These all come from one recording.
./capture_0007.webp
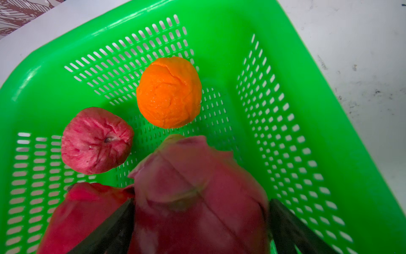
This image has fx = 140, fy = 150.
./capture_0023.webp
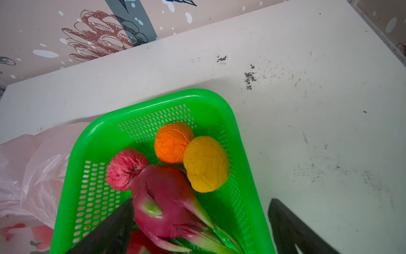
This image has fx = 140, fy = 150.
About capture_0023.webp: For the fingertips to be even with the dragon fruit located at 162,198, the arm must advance 0.065 m.
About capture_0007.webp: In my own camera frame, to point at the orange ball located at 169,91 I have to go up.
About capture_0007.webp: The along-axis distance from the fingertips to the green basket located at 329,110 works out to 0.011 m.
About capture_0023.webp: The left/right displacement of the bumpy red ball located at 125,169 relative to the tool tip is 0.129 m left.
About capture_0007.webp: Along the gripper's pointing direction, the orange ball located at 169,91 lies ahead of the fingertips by 0.066 m.
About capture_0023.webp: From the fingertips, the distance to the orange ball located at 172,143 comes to 0.144 m.
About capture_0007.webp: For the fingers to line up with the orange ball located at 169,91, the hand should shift 0.031 m left.
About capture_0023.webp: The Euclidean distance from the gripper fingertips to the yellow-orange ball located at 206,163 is 0.089 m.
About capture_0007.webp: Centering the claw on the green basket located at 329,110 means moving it 0.069 m right and 0.060 m up.
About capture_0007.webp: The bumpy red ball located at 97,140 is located 0.127 m from the end effector's fingertips.
